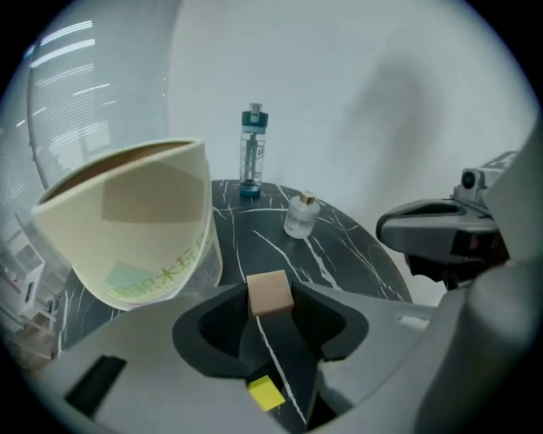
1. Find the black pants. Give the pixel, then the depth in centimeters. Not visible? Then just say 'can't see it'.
can't see it
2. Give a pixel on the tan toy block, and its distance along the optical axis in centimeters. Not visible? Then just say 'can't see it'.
column 270, row 292, 10 cm
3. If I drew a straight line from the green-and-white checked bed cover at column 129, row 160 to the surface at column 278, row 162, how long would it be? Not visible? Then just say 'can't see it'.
can't see it
